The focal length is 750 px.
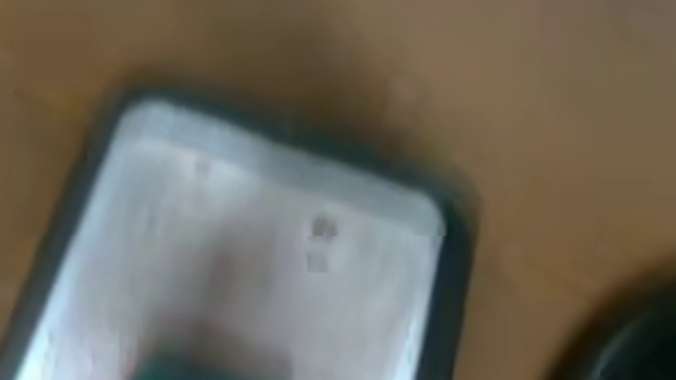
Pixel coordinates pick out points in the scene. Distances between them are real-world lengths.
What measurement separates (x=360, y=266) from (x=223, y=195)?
0.077m

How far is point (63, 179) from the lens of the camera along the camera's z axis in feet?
1.158

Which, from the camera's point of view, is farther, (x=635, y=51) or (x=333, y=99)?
(x=635, y=51)

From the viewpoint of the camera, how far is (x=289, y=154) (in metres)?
0.383

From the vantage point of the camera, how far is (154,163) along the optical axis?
1.179ft

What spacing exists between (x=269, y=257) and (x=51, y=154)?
0.117 m

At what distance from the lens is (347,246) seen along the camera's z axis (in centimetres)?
37.3

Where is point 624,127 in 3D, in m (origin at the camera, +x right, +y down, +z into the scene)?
(0.176, -0.039, 0.466)

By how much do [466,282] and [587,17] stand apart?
0.224 m

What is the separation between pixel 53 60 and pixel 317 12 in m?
0.148

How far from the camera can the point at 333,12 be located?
0.434 meters

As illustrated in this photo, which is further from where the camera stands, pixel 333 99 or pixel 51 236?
pixel 333 99

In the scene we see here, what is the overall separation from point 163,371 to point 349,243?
0.363 feet

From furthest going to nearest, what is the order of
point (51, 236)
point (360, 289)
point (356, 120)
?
point (356, 120), point (360, 289), point (51, 236)

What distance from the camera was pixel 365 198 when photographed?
38.5 cm

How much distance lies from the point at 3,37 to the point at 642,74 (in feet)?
1.255

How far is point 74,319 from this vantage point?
1.059ft

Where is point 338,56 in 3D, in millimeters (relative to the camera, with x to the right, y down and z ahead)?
(-1, -75, 424)

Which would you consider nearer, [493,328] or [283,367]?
[283,367]

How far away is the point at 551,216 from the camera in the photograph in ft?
1.401

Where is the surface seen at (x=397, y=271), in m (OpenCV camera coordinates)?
(0.029, 0.041, 0.376)

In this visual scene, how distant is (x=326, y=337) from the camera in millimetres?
354

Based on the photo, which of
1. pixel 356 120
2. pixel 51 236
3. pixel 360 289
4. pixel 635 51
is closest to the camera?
pixel 51 236
